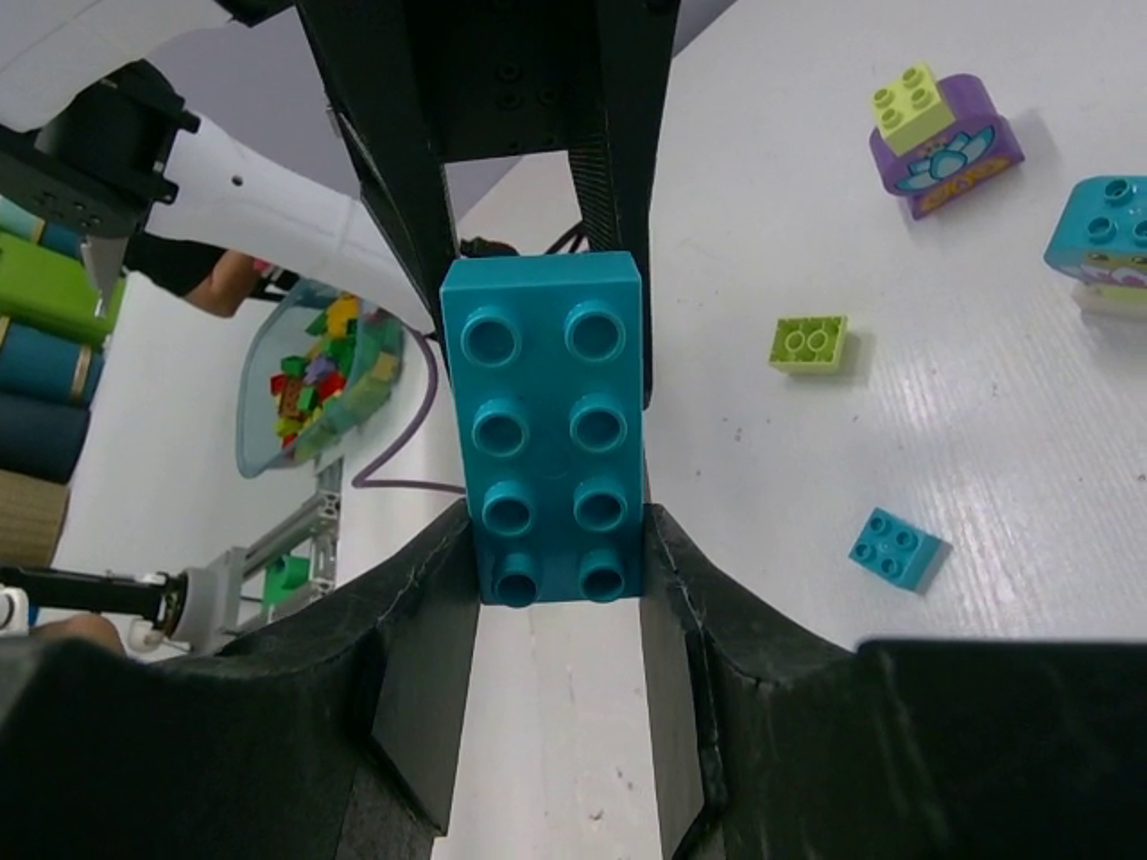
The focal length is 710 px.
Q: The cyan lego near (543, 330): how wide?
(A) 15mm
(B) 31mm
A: (B)
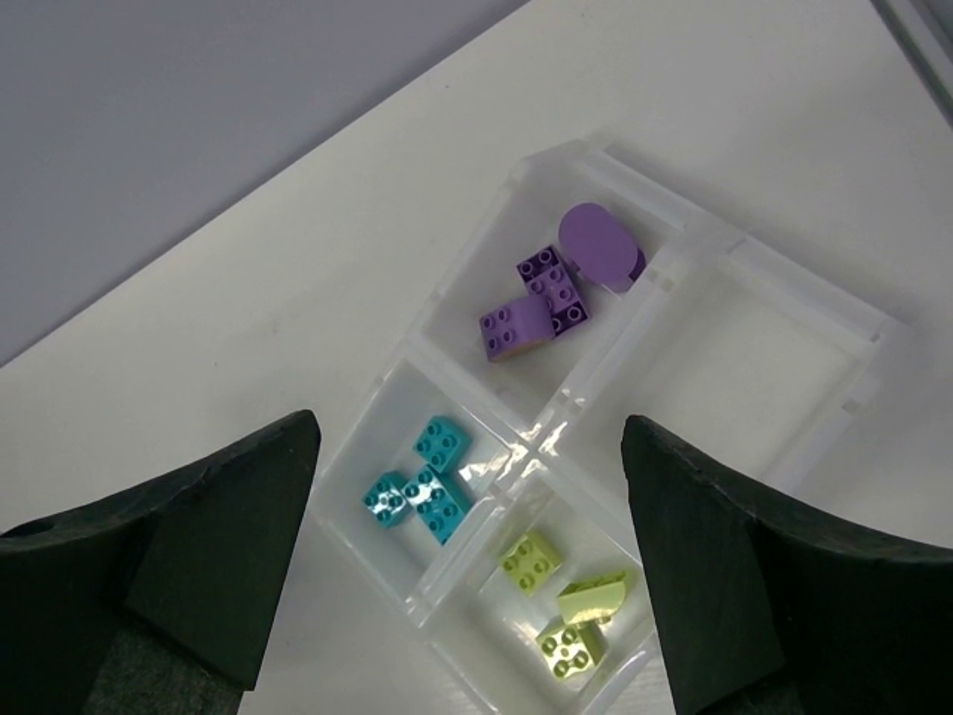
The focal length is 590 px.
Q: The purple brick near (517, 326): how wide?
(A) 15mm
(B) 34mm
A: (B)
